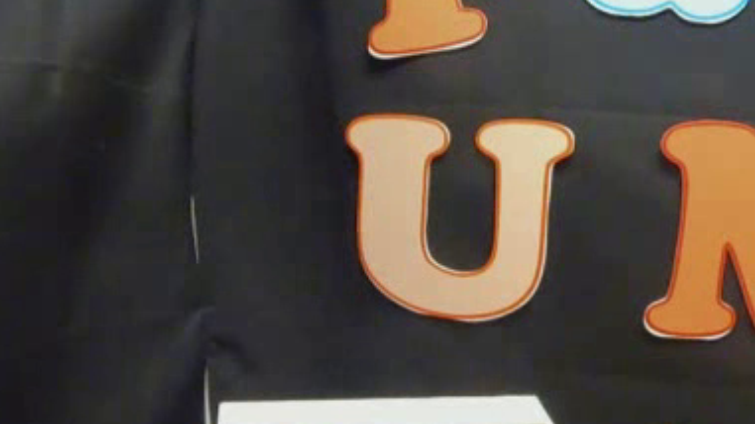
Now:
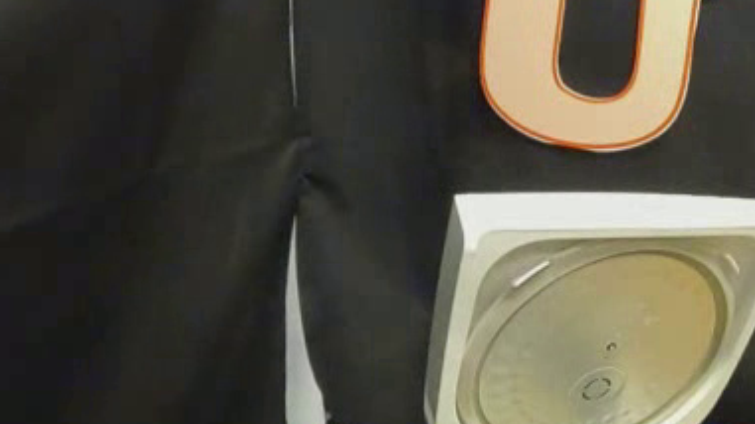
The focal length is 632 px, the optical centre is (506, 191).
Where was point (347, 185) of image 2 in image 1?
[253, 348]
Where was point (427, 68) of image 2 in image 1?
[318, 238]
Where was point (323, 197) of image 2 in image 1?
[231, 359]
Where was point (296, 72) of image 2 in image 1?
[200, 241]
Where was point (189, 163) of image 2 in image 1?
[98, 327]
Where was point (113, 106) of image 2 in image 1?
[26, 279]
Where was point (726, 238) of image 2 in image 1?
out of view
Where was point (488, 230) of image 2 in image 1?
out of view
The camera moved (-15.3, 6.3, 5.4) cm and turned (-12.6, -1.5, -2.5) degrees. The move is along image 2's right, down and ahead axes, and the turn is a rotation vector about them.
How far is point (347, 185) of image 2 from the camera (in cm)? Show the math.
Match in image 1: (253, 348)
Lens distortion: too large to triangulate
Depth by eye ~ 90.5 cm
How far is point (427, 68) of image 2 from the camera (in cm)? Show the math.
Match in image 1: (318, 238)
Lens distortion: too large to triangulate
Depth by eye ~ 85.7 cm
